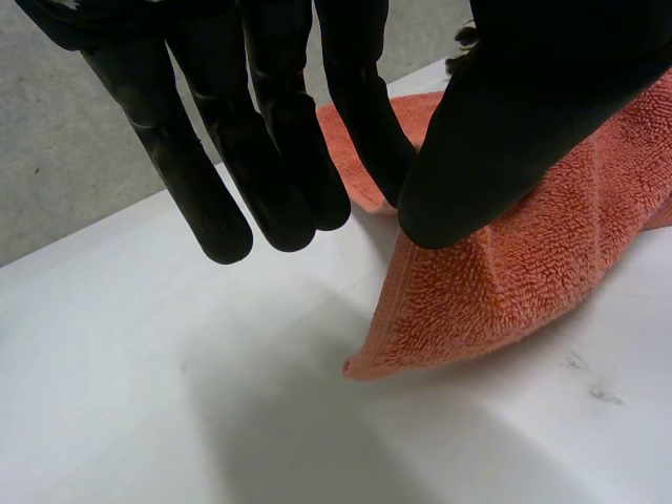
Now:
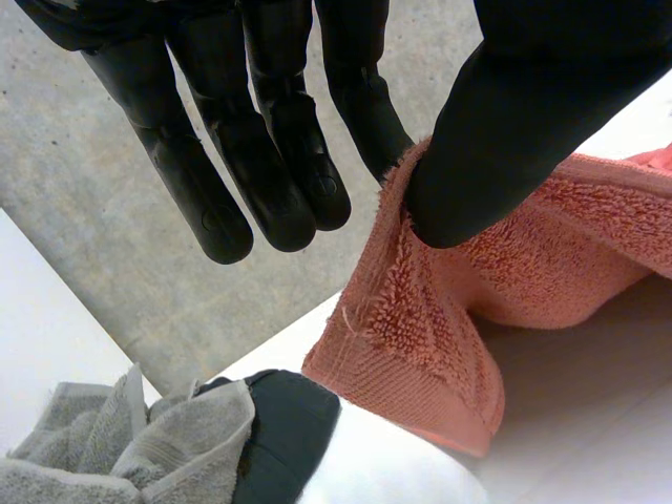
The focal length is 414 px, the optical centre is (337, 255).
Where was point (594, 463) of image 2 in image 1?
[201, 405]
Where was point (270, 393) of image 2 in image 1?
out of view
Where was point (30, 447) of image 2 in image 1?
out of view
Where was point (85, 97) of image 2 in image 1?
out of view
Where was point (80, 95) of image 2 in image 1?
out of view
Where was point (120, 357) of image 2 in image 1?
out of view
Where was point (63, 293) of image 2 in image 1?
out of view
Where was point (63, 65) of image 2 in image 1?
out of view
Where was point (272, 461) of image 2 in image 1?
out of view
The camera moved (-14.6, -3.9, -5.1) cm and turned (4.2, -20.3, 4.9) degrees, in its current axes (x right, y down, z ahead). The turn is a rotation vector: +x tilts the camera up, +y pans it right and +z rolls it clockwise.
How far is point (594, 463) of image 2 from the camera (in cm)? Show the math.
Same point in image 1: (201, 405)
Lens distortion: small
Without the rotation = (201, 405) rotated by (-4.2, 20.3, -4.9) degrees = (365, 438)
Disparity in x = 365 - 594 = -229 px
Pixels from centre = 365 - 337 = 28 px
Depth = (focal length × move right - pixels from centre × move ahead) / disparity = (414 × (-14.6) - 28 × (-5.1)) / (-229) = (-6044.4 - (-142.8)) / (-229) = -5901.6 / (-229) = 25.8 cm
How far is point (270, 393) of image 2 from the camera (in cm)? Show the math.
Same point in image 1: out of view, so can't triangulate
Depth by eye ≈ 42.3 cm
